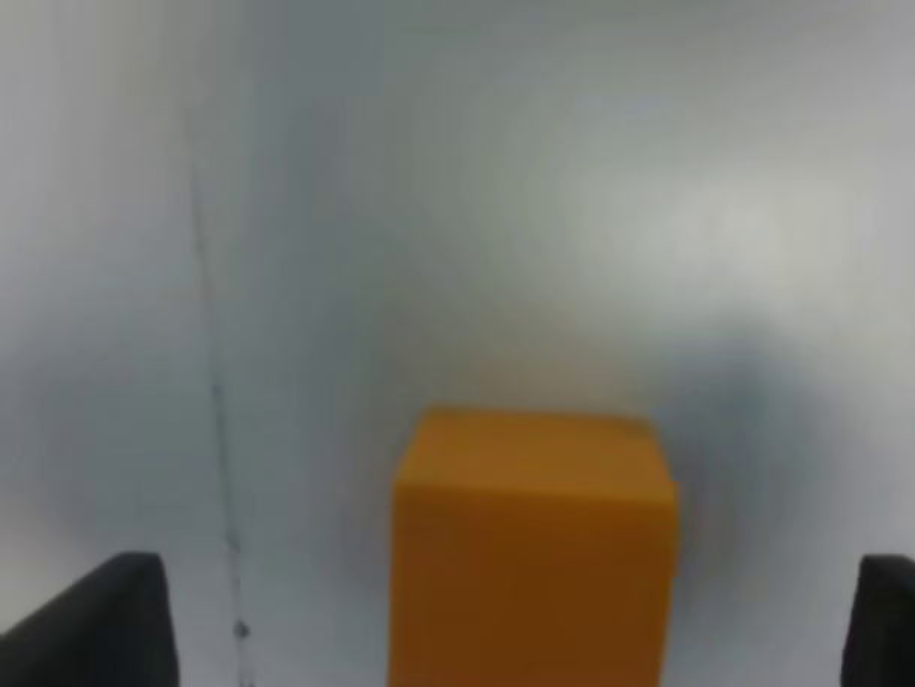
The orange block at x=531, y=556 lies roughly 0.7 centimeters from the fingertips.
